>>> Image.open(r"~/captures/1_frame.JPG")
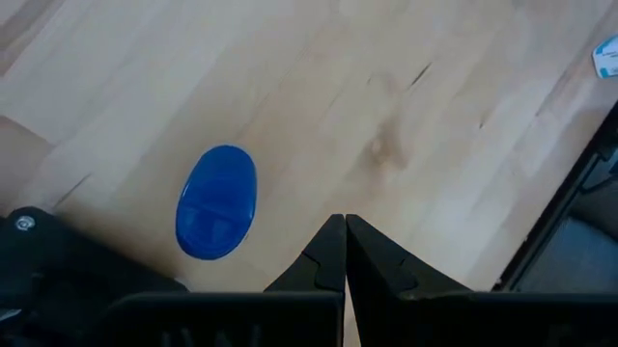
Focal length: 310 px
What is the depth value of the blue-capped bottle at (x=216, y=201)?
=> 0.187 meters
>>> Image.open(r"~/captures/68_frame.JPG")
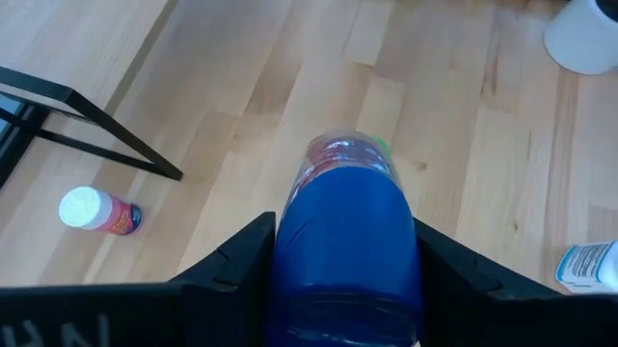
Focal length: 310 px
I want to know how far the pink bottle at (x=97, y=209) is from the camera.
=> 0.285 meters
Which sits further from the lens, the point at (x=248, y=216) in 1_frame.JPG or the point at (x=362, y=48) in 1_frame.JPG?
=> The point at (x=362, y=48) in 1_frame.JPG
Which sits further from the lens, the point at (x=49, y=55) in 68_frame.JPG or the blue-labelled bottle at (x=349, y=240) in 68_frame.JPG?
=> The point at (x=49, y=55) in 68_frame.JPG
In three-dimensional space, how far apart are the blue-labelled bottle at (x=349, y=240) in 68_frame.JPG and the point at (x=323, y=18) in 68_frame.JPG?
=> 0.426 meters
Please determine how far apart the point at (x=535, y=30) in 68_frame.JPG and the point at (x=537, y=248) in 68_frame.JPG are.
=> 0.299 meters
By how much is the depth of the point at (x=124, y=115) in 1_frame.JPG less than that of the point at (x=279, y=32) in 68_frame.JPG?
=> 0.189 meters
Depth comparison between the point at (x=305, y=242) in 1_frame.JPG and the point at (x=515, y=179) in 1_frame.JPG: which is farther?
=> The point at (x=515, y=179) in 1_frame.JPG
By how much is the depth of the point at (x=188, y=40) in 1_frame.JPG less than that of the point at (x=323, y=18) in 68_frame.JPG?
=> 0.191 meters
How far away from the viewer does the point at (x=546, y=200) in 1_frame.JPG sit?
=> 0.395 meters
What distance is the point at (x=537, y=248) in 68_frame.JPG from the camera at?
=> 0.347 meters
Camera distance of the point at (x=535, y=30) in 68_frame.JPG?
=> 0.427 meters
